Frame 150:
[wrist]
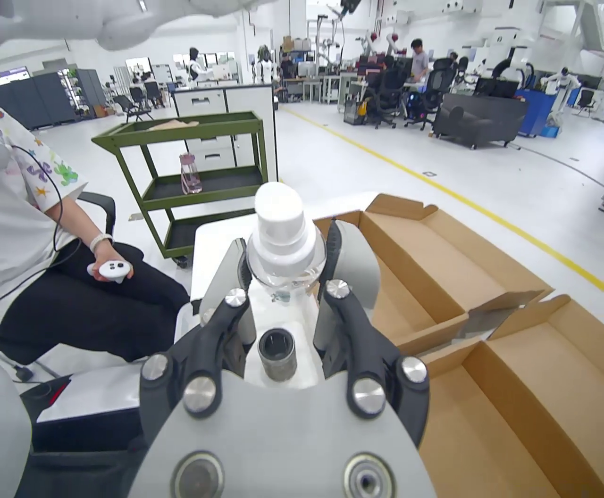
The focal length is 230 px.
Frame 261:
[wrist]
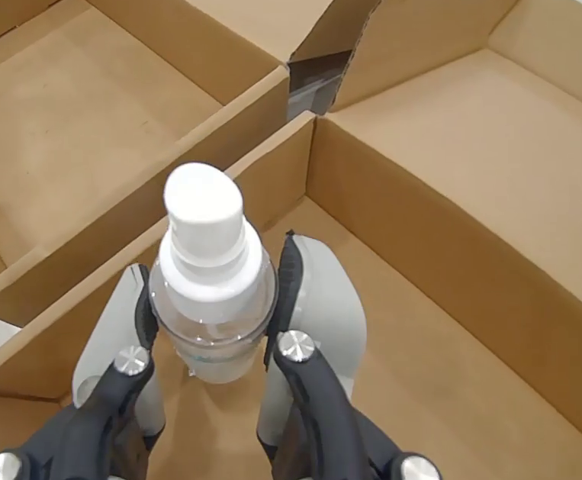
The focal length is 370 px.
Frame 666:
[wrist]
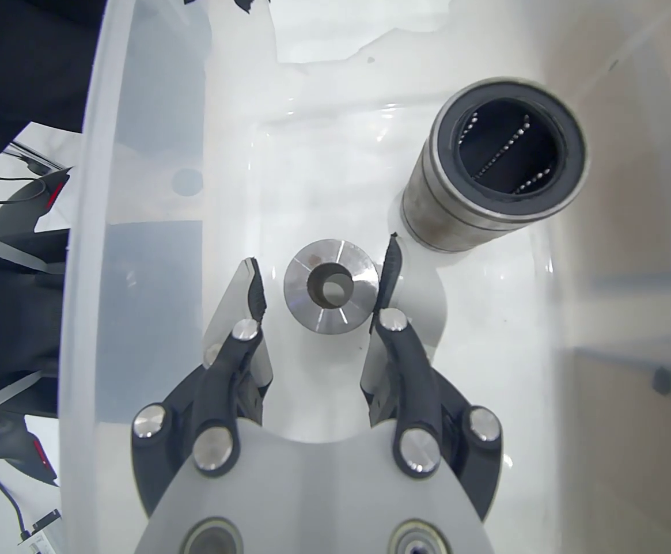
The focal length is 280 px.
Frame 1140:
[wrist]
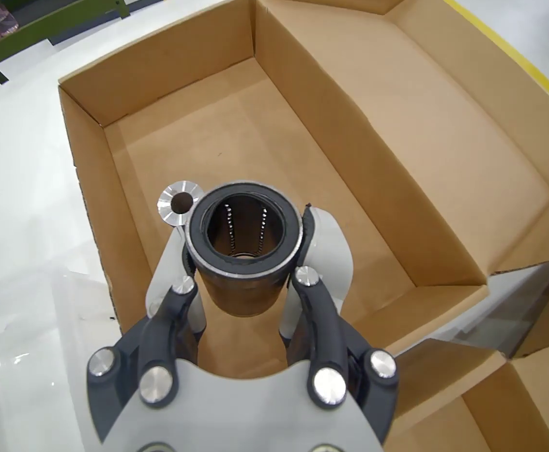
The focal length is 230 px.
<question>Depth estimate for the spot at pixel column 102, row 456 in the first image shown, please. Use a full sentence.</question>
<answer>The spot at pixel column 102, row 456 in the first image shown has a depth from the camera of 1.6 ft.</answer>
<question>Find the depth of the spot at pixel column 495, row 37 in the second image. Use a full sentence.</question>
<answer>The estimated depth of the spot at pixel column 495, row 37 in the second image from the camera is 1.0 ft.</answer>
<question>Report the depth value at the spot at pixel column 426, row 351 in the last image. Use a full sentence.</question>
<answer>The camera is separated from the spot at pixel column 426, row 351 in the last image by 0.6 ft.</answer>
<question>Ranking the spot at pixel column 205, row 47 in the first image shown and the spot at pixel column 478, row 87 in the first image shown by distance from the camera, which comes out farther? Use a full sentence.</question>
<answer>Looking at the spot at pixel column 205, row 47 in the first image shown and the spot at pixel column 478, row 87 in the first image shown, the one further back is the spot at pixel column 205, row 47 in the first image shown.</answer>
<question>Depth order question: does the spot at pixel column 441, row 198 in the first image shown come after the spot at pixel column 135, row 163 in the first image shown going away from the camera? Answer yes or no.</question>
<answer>No</answer>
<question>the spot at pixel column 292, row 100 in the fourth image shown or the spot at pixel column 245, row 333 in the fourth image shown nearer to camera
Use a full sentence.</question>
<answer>Comparing the spot at pixel column 292, row 100 in the fourth image shown and the spot at pixel column 245, row 333 in the fourth image shown, the smaller distance from the camera belongs to the spot at pixel column 245, row 333 in the fourth image shown.</answer>
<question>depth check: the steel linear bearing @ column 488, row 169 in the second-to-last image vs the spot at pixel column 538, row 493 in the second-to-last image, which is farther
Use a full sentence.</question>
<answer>Of the pair the steel linear bearing @ column 488, row 169 in the second-to-last image and the spot at pixel column 538, row 493 in the second-to-last image, the one farther out is the spot at pixel column 538, row 493 in the second-to-last image.</answer>
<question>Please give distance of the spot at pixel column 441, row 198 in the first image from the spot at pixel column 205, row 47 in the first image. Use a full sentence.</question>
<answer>The segment joining the spot at pixel column 441, row 198 in the first image and the spot at pixel column 205, row 47 in the first image has a length of 20.2 ft.</answer>
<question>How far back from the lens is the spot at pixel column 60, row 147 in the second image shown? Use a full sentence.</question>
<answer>Along the camera's viewing axis, the spot at pixel column 60, row 147 in the second image shown is 0.9 ft out.</answer>
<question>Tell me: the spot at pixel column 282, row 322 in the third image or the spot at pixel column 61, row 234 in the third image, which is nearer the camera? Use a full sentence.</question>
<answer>Between the spot at pixel column 282, row 322 in the third image and the spot at pixel column 61, row 234 in the third image, the lens is nearest to the spot at pixel column 282, row 322 in the third image.</answer>
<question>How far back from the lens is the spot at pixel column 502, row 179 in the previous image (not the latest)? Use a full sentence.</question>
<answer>From the lens, the spot at pixel column 502, row 179 in the previous image (not the latest) is about 0.4 ft away.</answer>
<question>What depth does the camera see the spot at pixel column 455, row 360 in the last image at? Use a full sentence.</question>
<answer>The distance from the camera to the spot at pixel column 455, row 360 in the last image is 0.5 ft.</answer>
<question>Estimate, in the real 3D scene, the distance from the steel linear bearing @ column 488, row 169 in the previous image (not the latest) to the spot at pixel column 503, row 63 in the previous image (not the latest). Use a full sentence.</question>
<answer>The distance from the steel linear bearing @ column 488, row 169 in the previous image (not the latest) to the spot at pixel column 503, row 63 in the previous image (not the latest) is 0.3 ft.</answer>
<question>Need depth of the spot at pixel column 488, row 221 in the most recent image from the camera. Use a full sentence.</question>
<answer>The z-distance from the camera to the spot at pixel column 488, row 221 in the most recent image is 0.5 ft.</answer>
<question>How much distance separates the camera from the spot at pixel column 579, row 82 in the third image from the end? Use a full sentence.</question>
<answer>The distance from the camera to the spot at pixel column 579, row 82 in the third image from the end is 0.9 ft.</answer>
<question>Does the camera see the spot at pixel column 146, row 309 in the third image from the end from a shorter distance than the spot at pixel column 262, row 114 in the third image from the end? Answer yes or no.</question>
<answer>Yes</answer>
